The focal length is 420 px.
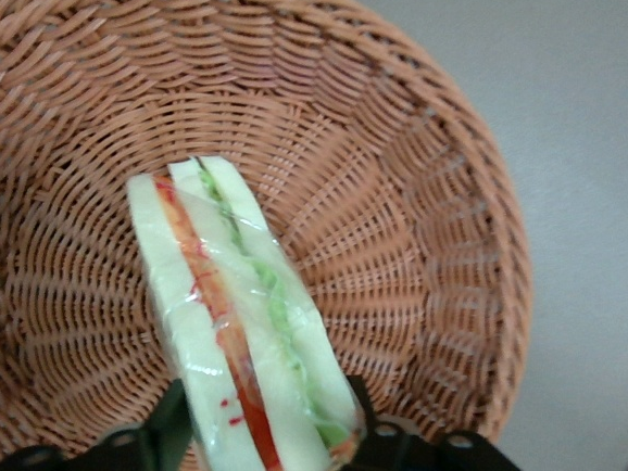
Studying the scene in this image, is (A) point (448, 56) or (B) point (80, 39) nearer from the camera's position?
(B) point (80, 39)

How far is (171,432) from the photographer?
0.13 m

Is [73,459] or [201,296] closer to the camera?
[73,459]

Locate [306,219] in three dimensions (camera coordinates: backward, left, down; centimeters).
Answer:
(-21.9, 0.3, -0.8)

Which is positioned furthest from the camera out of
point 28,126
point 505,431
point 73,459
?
point 505,431

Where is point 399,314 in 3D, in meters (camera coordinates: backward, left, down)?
(-0.225, -0.046, 0.043)

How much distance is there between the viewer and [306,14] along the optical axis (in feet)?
0.55

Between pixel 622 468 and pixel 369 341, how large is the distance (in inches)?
7.57

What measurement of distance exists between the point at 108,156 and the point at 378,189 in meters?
0.14

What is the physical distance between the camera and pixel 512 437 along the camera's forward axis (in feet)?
0.82

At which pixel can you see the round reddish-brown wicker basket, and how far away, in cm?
(411, 201), 21.5 cm

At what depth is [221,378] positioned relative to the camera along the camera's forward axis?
13.7 cm

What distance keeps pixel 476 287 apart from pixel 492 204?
0.04 meters

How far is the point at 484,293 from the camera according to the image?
0.19 meters

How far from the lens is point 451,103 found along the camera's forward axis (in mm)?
175

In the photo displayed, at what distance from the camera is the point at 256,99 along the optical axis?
0.688 feet

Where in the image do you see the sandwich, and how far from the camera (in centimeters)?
[237, 321], 14.6 centimeters

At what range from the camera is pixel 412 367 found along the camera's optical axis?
0.746 ft

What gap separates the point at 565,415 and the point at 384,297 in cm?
14.4
